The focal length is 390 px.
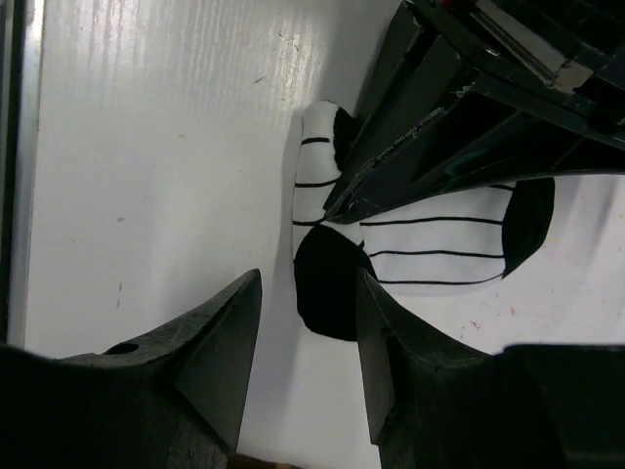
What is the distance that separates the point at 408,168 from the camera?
0.143 meters

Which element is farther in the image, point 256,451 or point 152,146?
point 256,451

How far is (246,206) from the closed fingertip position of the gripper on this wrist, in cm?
4.5

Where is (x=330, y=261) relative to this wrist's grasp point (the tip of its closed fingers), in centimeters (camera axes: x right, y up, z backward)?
(1.0, 0.6, -1.6)

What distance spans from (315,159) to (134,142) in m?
0.072

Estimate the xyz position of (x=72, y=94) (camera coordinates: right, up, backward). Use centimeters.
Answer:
(-9.2, 5.1, -14.1)

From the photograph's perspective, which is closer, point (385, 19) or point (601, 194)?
point (385, 19)

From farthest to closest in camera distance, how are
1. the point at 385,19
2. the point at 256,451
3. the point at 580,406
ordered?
1. the point at 256,451
2. the point at 385,19
3. the point at 580,406

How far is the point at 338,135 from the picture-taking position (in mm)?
157

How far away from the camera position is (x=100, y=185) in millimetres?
150

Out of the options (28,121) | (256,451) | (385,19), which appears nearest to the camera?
(28,121)

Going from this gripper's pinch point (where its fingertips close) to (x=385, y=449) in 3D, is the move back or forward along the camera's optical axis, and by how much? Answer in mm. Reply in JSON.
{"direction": "back", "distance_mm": 67}

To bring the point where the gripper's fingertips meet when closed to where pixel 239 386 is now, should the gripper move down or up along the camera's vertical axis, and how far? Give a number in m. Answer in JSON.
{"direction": "down", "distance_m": 0.027}

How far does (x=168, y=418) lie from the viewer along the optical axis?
63mm

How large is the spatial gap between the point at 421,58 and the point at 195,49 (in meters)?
0.087

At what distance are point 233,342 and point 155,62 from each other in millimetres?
111

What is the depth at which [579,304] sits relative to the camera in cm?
24.8

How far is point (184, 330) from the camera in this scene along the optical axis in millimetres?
88

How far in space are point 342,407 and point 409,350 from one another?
15.5 centimetres

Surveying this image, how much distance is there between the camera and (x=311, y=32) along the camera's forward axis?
0.525ft

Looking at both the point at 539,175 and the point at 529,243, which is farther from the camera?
the point at 529,243

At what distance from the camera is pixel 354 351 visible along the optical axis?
20.4 cm

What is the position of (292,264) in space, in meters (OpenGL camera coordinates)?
(-0.013, -0.015, -0.182)

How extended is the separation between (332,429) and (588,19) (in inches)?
8.22

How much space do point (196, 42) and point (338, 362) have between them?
6.43 inches

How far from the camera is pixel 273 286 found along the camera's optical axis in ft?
0.596

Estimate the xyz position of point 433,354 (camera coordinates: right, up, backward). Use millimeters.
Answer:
(21, -23, -72)
